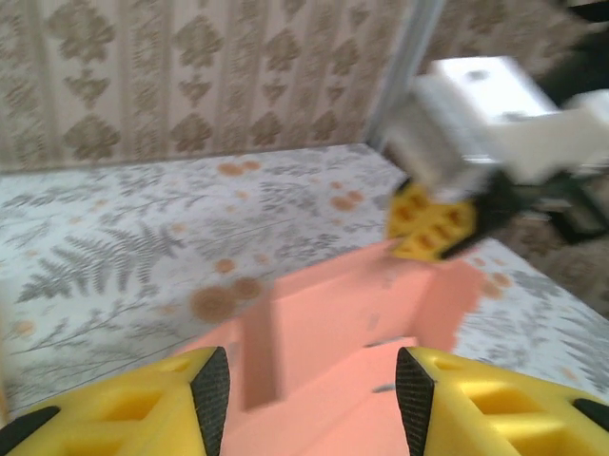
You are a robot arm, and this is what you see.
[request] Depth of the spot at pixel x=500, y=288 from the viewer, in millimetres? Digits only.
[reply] 513
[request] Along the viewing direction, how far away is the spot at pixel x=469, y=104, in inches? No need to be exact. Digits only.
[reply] 5
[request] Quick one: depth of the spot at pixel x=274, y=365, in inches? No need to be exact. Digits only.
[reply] 6
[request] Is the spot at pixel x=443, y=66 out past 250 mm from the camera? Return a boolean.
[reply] false
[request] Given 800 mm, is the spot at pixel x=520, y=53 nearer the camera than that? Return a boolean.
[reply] true
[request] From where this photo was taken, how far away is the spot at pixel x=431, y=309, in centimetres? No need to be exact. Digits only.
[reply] 32
